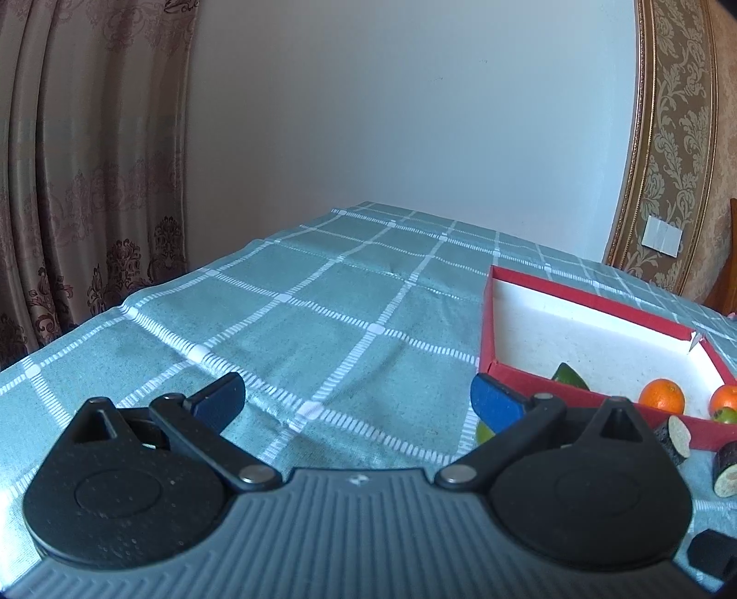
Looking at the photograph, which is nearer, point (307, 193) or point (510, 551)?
point (510, 551)

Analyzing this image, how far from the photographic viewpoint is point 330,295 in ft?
1.047

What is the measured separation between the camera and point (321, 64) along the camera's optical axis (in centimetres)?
74.4

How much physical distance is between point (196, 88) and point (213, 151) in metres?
0.203

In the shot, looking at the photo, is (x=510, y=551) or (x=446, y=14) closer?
(x=510, y=551)

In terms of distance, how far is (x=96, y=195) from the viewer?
0.629 meters

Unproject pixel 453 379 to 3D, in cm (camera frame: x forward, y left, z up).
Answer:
(23.0, -6.7, -6.1)

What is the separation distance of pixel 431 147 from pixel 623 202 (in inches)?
21.31

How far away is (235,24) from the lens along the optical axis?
69.1cm

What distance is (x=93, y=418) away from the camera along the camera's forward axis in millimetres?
69

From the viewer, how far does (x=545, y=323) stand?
0.312m

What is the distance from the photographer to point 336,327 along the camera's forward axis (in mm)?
270

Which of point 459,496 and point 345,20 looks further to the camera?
point 345,20

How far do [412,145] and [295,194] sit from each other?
1.101ft

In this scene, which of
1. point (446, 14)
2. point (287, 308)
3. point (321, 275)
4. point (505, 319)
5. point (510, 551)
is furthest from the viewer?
point (446, 14)

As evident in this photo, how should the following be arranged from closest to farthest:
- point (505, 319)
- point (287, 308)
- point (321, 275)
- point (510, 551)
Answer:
point (510, 551) → point (287, 308) → point (505, 319) → point (321, 275)

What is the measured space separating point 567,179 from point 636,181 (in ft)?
0.693

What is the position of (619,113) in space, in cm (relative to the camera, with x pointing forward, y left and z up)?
(63.7, -71.3, 48.9)

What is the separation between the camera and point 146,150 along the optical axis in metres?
0.736

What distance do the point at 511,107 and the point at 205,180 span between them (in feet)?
2.835

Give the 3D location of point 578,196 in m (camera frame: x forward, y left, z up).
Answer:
(0.768, -0.598, 0.262)

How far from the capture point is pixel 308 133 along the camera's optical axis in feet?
2.706

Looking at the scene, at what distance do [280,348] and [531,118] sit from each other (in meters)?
0.845
